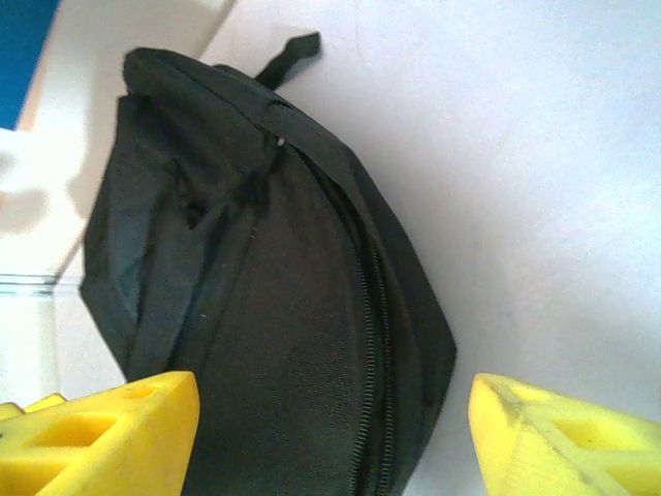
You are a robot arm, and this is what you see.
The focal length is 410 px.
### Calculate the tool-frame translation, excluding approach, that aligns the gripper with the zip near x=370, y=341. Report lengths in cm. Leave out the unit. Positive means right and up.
(+1.7, -4.5)

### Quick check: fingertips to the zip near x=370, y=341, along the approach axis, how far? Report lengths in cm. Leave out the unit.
7.4

